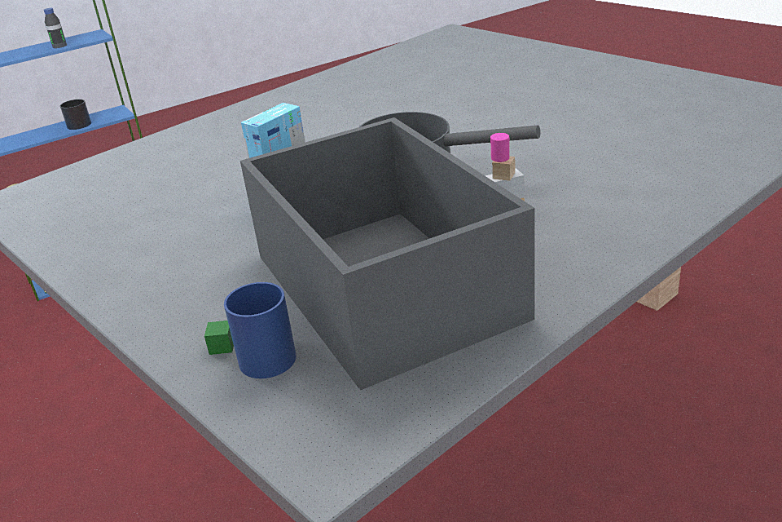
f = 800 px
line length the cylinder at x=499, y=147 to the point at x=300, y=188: 0.32 m
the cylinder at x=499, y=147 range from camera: 1.25 m
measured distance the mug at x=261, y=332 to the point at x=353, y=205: 0.38 m
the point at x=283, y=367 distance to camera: 1.02 m
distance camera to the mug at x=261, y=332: 0.98 m
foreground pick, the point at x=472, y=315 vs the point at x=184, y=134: the point at x=472, y=315
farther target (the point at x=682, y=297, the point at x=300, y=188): the point at x=682, y=297
